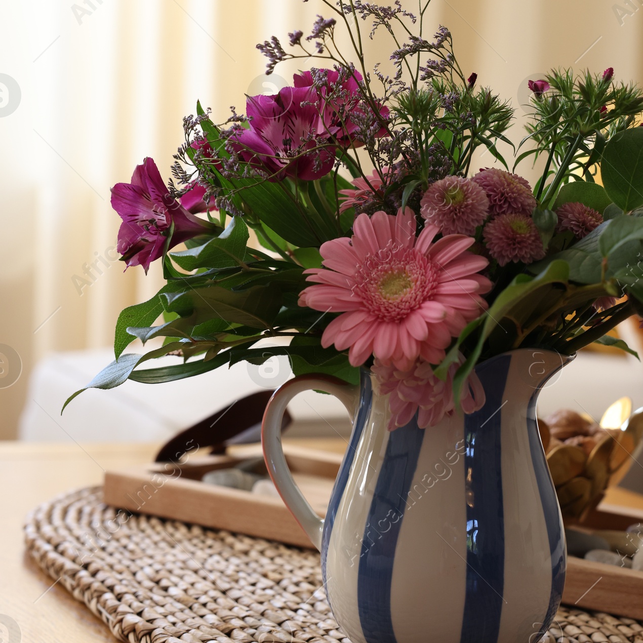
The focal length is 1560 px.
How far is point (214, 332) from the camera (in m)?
0.824
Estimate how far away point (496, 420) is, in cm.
82.4
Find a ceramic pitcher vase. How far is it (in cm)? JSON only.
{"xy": [437, 524], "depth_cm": 81.0}
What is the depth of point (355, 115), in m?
0.797
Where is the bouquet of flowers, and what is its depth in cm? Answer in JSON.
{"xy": [410, 215], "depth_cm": 78.8}
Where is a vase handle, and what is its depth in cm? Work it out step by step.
Pixel: (278, 453)
Endpoints: (306, 374), (317, 548)
Apparent size = sqrt((317 - 306)^2 + (548 - 374)^2) = 174 px
Real size ≈ 9.8 cm
Depth = focal length * real size / apparent size = 1560 * 9.8 / 174 = 87.9 cm
